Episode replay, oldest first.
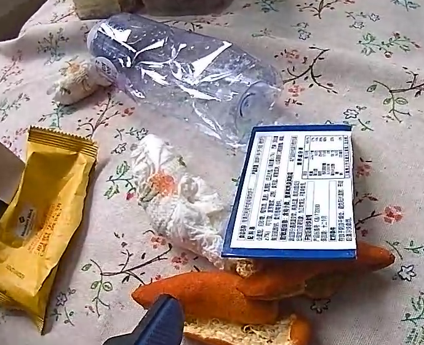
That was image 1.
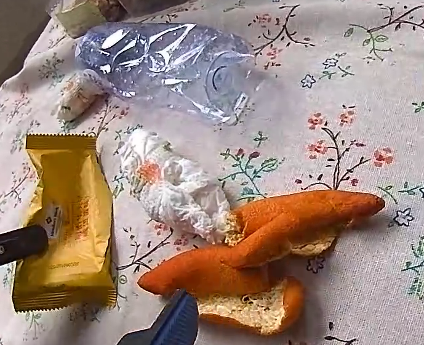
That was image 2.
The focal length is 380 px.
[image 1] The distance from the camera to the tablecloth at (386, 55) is 26.0 cm.
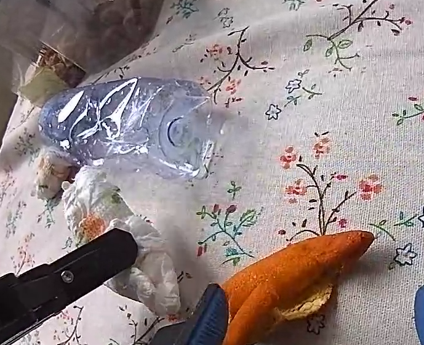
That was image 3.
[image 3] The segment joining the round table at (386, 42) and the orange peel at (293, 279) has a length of 12.8 cm.
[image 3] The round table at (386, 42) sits 17.4 cm from the camera.
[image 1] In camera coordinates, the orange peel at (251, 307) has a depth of 16.9 cm.
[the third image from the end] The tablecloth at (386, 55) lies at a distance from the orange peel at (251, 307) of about 21.2 cm.
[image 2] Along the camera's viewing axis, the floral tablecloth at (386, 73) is 19.7 cm out.
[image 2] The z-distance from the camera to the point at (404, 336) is 13.6 cm.
